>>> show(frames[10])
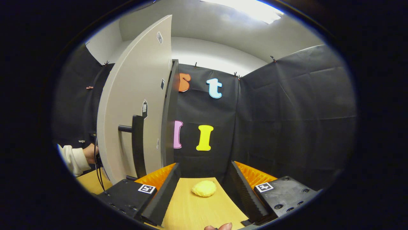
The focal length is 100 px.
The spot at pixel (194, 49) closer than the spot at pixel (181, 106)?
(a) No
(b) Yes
a
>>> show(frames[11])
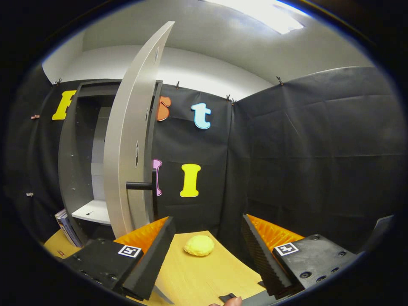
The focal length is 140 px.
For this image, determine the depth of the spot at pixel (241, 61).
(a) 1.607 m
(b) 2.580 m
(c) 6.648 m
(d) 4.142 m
a
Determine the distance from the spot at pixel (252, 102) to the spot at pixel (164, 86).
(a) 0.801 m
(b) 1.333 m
a
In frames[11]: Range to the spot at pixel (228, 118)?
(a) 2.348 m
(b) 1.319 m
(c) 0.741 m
b
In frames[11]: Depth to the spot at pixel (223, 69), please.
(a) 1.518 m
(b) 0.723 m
a
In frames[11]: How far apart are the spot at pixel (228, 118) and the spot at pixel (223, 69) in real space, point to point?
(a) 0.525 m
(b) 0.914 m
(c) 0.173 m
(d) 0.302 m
b
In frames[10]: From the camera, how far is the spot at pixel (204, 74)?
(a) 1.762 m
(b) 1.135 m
b
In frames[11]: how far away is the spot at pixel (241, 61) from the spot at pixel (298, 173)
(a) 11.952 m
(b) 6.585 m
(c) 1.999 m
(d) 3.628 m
c
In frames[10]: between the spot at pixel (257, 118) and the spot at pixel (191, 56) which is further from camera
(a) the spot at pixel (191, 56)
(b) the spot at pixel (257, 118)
a
